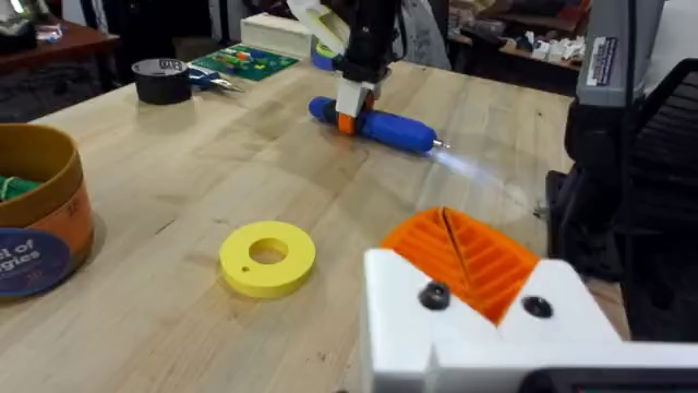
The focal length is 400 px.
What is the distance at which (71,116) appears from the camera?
583mm

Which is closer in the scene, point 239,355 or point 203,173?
point 239,355

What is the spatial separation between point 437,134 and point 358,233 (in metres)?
0.298

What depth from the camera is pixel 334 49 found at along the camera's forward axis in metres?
0.544

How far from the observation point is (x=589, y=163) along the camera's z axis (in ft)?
1.310

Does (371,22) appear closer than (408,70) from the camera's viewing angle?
Yes

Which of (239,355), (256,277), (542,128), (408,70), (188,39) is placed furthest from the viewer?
(188,39)

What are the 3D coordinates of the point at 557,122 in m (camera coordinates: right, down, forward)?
(0.399, -0.146, 0.748)

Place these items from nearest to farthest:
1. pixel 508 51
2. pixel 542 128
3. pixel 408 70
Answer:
pixel 542 128, pixel 408 70, pixel 508 51

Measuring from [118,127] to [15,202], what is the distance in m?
0.331

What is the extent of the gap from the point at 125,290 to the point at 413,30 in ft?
4.490

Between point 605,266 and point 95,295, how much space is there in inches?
19.05

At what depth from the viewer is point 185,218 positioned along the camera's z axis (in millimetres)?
425

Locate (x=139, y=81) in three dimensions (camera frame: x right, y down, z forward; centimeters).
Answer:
(-32.8, -18.8, 62.9)

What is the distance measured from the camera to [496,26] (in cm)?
168.3

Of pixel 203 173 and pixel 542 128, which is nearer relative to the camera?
pixel 203 173

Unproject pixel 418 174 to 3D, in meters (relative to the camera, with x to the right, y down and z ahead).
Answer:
(0.099, -0.036, 0.546)

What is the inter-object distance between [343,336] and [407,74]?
699mm

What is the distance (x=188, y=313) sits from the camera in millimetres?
329

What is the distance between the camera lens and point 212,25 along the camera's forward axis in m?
2.474

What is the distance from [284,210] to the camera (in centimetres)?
45.4

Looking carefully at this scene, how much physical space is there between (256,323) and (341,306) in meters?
0.074

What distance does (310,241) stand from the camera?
0.392m
